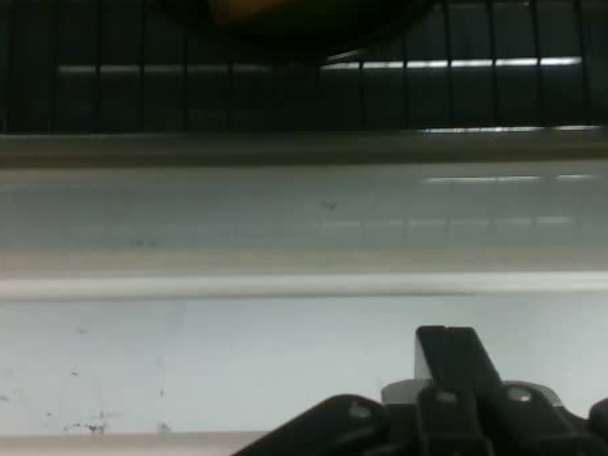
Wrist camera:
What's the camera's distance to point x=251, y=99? Around 18 in
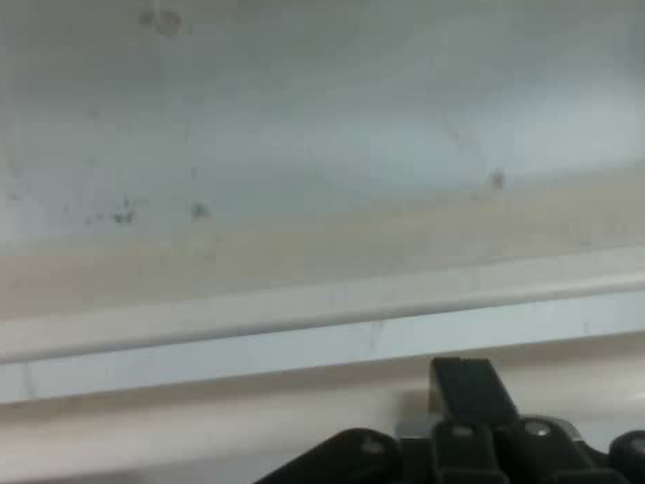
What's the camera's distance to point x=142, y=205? Around 13 in
